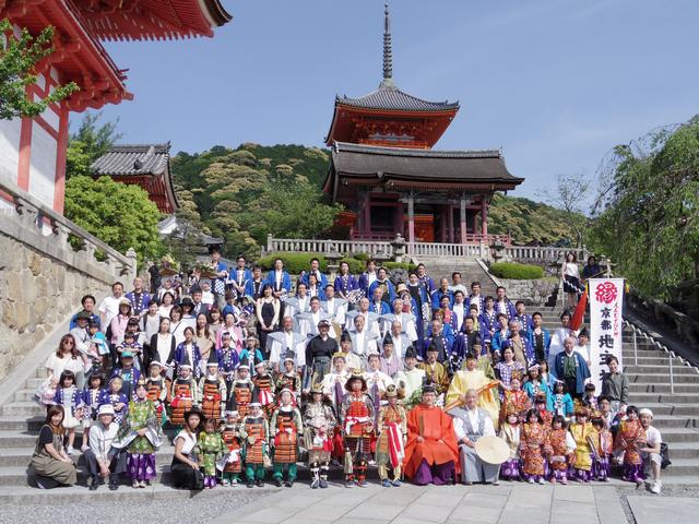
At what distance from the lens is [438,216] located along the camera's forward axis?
30.3m

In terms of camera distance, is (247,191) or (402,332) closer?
(402,332)

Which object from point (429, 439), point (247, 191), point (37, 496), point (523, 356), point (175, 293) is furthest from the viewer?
point (247, 191)

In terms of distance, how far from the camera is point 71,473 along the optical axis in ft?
20.5

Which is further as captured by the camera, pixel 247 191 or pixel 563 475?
pixel 247 191

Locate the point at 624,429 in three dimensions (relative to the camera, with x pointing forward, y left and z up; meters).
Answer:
(7.44, -3.42, -2.09)

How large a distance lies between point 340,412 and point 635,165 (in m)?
9.85

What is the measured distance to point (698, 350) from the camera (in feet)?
40.3

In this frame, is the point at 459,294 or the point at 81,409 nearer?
the point at 81,409

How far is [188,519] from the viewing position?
5410 millimetres

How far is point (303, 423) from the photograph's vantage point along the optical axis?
6914mm

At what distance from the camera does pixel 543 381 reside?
803 centimetres

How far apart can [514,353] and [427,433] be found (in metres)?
2.33

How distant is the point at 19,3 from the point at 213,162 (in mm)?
61729

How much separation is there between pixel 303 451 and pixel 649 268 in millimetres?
8229

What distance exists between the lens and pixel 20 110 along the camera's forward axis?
799 cm

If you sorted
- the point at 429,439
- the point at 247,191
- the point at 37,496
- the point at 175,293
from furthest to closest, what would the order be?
the point at 247,191, the point at 175,293, the point at 429,439, the point at 37,496

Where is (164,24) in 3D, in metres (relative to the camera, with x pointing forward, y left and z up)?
(13.37, 4.14, 5.31)

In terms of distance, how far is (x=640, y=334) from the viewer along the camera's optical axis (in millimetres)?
12711

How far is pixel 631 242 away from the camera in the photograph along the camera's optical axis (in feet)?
41.6

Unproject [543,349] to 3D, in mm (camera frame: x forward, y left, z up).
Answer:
(9469, -3070, -1392)

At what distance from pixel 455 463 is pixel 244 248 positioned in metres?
37.3

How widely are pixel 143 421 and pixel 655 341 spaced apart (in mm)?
10497
